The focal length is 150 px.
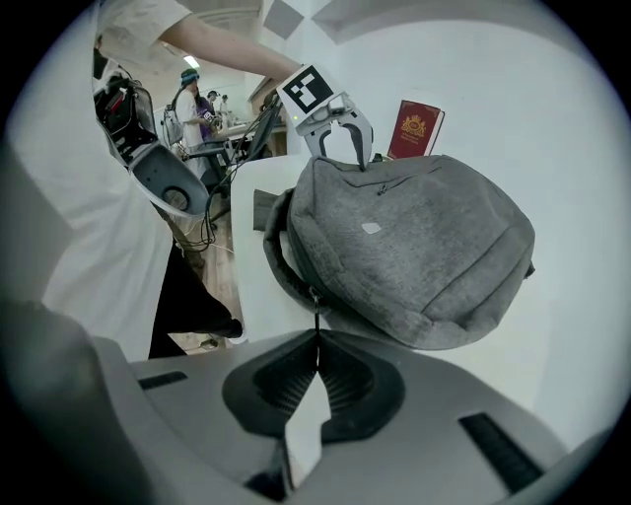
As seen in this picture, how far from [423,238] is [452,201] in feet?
0.27

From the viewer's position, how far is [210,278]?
103.9 cm

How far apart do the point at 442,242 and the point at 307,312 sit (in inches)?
6.43

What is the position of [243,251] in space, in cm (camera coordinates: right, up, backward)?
(-9.1, 0.5, -17.3)

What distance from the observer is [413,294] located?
11.7cm

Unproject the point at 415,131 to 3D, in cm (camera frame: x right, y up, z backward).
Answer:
(32.3, 40.3, -34.9)

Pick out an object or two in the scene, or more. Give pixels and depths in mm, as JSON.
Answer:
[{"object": "bag", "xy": [414, 247], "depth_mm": 145}]

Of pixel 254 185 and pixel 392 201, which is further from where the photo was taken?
pixel 254 185

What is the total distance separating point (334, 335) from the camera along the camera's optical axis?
0.302 ft

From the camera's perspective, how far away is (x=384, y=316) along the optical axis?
0.10 m

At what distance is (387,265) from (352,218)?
78 mm

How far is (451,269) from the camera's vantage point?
0.384ft

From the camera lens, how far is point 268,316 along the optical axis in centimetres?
12.9

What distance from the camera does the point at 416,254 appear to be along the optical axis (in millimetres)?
139

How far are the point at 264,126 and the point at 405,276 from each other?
1.28 m

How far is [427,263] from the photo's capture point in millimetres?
130

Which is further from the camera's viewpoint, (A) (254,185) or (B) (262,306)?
(A) (254,185)

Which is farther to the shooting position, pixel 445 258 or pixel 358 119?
pixel 358 119
